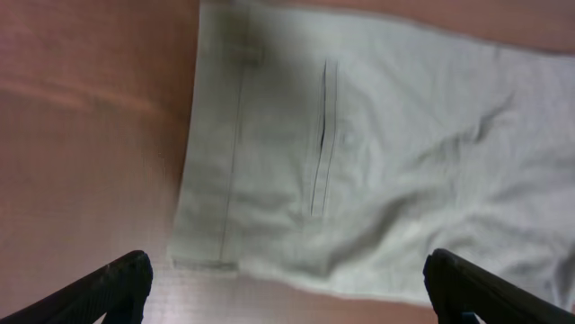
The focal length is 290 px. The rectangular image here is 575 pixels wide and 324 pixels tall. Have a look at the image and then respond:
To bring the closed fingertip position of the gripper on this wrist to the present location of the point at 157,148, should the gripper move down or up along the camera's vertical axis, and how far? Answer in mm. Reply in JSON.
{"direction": "up", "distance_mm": 45}

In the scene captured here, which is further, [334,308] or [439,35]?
[439,35]

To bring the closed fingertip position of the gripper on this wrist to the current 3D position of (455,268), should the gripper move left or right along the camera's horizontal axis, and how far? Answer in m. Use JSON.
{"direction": "right", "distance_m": 0.047}

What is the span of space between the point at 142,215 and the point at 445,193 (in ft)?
0.930

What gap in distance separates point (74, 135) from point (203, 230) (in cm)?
11.8

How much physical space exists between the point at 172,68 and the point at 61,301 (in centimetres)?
20.7

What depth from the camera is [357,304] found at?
0.264 meters

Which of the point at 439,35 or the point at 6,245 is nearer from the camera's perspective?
the point at 6,245

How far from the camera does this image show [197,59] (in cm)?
24.0

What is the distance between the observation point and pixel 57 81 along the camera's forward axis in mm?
211

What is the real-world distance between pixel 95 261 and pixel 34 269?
37mm

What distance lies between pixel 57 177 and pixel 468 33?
0.415 m

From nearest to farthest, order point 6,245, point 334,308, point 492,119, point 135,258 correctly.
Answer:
point 135,258 → point 6,245 → point 334,308 → point 492,119

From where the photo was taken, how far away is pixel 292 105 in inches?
10.25

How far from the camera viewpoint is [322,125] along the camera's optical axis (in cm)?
26.7

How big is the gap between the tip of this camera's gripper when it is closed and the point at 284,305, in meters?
0.174

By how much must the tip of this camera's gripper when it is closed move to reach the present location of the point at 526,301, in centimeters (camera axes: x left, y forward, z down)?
(-5.1, -3.4, -0.4)

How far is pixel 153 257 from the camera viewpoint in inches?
8.70

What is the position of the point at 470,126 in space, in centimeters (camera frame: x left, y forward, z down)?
(-19.6, 31.5, -3.9)

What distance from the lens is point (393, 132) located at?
0.287 meters

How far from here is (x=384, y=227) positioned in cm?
27.7

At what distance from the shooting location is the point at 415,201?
0.947ft

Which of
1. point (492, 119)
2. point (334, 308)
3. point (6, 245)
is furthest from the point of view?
point (492, 119)

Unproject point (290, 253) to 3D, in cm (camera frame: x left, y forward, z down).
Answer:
(-0.1, 25.0, 7.8)

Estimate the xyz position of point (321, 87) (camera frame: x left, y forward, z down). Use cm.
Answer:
(-2.9, 26.9, -6.9)

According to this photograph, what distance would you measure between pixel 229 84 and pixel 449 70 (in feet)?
0.772

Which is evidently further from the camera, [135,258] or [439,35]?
[439,35]
